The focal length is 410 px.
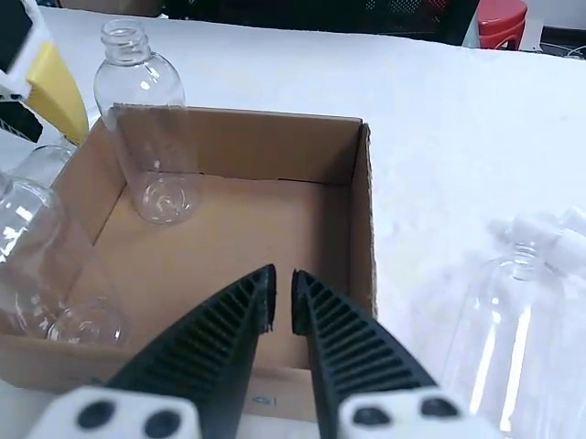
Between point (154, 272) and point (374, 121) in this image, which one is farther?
point (374, 121)

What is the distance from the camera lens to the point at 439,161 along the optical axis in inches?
12.34

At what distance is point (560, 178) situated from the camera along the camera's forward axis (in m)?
0.306

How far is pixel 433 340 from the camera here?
0.725ft

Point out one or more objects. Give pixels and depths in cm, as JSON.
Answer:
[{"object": "box", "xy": [265, 146], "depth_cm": 26.6}]

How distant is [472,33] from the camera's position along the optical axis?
0.643 metres

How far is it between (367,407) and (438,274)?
0.610 feet

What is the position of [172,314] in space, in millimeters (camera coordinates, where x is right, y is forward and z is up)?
(-69, 221, -50)

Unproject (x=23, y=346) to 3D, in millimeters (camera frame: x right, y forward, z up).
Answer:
(-104, 154, -47)

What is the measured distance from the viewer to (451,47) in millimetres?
427

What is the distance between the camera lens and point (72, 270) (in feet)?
0.745

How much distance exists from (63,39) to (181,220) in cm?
28.6

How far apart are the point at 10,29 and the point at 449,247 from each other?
0.259 metres

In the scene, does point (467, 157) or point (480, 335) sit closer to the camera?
point (480, 335)

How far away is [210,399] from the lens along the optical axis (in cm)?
8.0

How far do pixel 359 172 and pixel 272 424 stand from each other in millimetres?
144

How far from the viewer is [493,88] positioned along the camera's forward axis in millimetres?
381

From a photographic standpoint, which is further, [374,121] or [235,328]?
[374,121]
